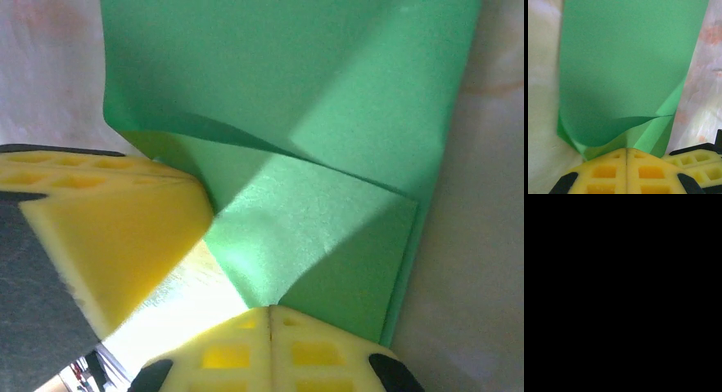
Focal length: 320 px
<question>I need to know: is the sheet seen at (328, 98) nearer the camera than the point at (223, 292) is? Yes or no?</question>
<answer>yes</answer>
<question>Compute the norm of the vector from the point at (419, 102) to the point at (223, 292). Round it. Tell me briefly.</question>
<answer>Approximately 9 centimeters.</answer>
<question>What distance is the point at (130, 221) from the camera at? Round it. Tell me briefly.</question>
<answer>Maybe 7 centimeters.</answer>
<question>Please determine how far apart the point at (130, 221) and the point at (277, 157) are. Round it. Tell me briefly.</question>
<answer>Close to 4 centimeters.</answer>
